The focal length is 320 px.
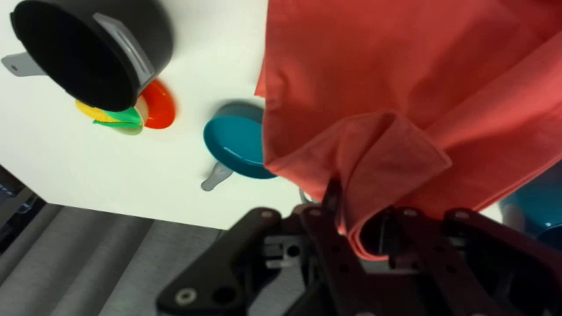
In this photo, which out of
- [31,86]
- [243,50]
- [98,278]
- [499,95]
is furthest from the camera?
[98,278]

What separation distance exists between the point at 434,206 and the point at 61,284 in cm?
116.0

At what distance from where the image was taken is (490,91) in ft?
0.518

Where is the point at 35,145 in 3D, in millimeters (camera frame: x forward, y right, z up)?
(622, -475, 26)

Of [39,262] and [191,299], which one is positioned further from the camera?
[39,262]

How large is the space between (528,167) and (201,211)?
1.862ft

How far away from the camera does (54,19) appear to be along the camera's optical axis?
298mm

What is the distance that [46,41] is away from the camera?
0.305 metres

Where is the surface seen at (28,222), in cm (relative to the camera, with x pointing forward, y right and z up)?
(108.6, -85.3, -21.2)

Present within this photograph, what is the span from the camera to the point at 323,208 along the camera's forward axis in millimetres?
133

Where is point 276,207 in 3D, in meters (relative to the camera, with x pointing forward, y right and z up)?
(0.551, -0.010, -0.082)

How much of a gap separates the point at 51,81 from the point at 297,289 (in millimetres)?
689

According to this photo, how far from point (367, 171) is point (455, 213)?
3.9cm

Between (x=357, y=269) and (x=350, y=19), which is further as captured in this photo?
(x=350, y=19)

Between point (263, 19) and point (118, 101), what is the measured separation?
164 millimetres

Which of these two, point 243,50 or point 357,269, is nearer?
point 357,269

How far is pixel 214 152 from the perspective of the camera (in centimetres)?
44.4

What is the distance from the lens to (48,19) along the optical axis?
0.966 ft

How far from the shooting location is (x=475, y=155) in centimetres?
16.5

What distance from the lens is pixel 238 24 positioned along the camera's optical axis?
1.020ft

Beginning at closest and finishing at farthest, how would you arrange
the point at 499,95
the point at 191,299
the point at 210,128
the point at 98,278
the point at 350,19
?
1. the point at 191,299
2. the point at 499,95
3. the point at 350,19
4. the point at 210,128
5. the point at 98,278

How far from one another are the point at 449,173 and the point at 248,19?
22.9 cm

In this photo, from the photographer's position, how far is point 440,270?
88 millimetres
